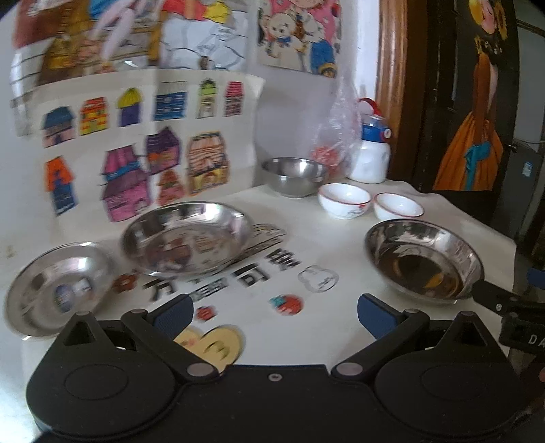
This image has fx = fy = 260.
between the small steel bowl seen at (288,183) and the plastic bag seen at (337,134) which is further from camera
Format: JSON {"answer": "plastic bag"}
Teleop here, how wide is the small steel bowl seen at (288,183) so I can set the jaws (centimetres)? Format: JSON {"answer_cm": 10.3}
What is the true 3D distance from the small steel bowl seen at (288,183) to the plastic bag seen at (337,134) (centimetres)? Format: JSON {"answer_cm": 17.8}
